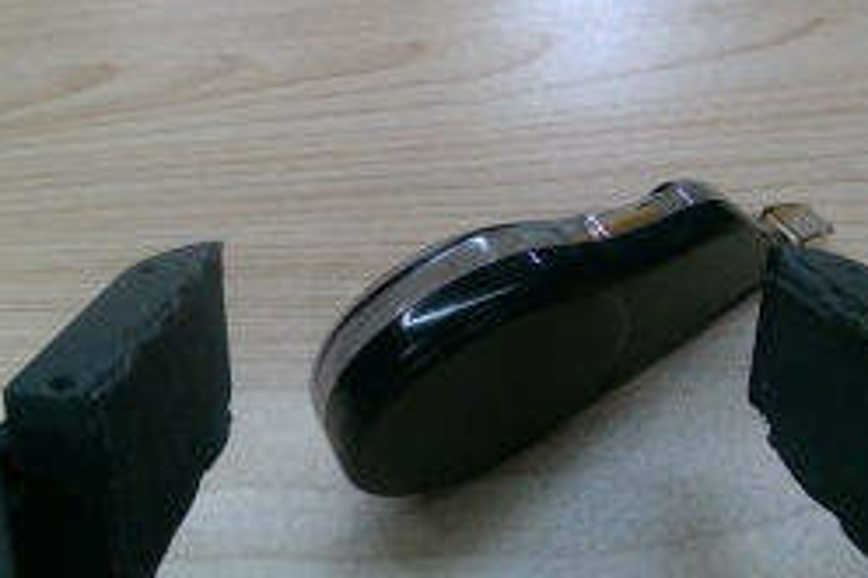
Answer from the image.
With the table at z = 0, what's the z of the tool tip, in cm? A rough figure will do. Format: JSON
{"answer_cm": 4}
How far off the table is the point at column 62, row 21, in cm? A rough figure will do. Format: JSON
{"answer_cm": 0}
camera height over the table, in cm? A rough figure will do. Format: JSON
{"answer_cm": 13}
